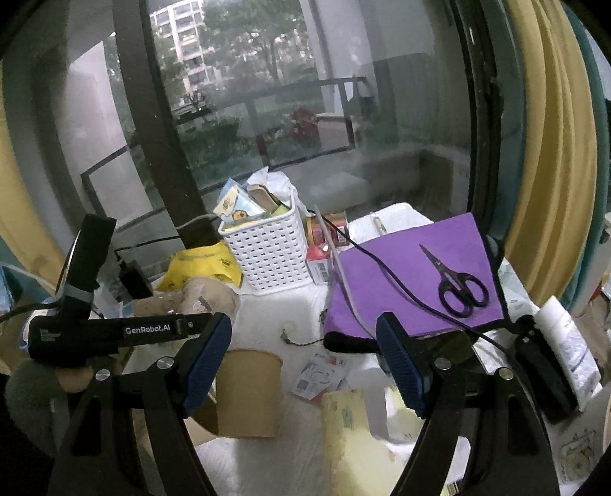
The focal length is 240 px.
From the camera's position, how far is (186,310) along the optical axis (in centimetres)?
22.4

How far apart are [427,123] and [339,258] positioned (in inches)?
20.89

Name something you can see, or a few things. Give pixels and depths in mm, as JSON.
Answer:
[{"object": "purple cloth", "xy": [416, 276], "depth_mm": 249}, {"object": "cups", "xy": [207, 296], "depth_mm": 246}, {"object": "plain cup", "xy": [248, 391], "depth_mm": 166}]

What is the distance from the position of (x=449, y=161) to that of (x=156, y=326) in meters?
0.825

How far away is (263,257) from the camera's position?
304mm

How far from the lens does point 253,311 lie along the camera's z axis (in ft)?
1.047

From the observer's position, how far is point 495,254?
8.74 inches

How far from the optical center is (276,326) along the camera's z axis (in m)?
0.287

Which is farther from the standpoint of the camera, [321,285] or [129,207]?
[129,207]

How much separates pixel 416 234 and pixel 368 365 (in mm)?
180

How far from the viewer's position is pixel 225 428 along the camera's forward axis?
0.145 metres

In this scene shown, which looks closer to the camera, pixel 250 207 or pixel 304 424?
pixel 304 424

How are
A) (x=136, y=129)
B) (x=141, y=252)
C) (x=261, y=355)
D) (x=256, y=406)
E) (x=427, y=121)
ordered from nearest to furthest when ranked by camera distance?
(x=256, y=406), (x=261, y=355), (x=136, y=129), (x=141, y=252), (x=427, y=121)

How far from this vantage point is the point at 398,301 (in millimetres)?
235

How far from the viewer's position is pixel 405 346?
0.082 meters

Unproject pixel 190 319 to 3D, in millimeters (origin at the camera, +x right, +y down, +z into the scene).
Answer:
(-97, 61, 180)

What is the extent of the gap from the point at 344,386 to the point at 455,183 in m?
0.772

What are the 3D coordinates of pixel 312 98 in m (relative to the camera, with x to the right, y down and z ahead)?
(0.015, -0.308, 0.425)
